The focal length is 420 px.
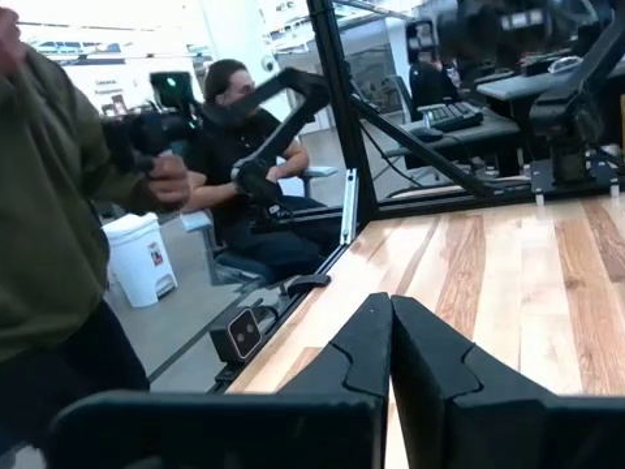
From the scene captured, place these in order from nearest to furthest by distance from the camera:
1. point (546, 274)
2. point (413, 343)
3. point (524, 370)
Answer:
point (413, 343), point (524, 370), point (546, 274)

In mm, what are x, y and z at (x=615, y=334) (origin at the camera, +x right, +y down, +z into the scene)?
(261, 86, 339)

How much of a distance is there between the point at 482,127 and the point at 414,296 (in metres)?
0.755

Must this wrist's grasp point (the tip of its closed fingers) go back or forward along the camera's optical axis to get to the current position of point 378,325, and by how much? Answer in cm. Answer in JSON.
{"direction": "back", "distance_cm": 2.7}

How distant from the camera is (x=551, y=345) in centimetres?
34.9

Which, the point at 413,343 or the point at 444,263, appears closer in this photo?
the point at 413,343

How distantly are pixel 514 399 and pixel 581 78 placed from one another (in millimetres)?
747

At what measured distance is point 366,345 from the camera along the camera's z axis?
0.236ft

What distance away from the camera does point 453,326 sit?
420 millimetres

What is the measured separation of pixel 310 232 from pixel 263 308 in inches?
15.58

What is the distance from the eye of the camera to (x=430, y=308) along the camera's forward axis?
0.465 metres

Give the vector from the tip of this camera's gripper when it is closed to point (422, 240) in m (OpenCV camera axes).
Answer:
(0.154, -0.010, 0.546)

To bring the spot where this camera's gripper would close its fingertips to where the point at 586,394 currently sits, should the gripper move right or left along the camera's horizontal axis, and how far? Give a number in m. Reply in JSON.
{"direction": "right", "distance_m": 0.181}

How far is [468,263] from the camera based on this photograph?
1.760 ft

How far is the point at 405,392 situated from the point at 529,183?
0.734 meters

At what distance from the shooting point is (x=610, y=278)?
415mm

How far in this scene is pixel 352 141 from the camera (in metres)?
0.758

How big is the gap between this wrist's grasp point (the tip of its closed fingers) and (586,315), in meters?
0.359

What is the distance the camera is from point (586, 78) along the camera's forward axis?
2.054 ft

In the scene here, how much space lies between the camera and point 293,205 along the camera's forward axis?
3.073 ft

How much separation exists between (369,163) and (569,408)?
76.2 cm

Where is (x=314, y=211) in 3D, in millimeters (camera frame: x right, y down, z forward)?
(6, -48, 894)

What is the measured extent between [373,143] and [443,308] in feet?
1.332

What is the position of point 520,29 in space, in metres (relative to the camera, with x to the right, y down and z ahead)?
(0.243, -0.240, 0.472)

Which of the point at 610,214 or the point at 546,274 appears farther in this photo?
the point at 610,214

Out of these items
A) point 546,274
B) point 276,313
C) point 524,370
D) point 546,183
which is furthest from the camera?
point 546,183

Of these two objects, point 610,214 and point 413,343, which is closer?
point 413,343
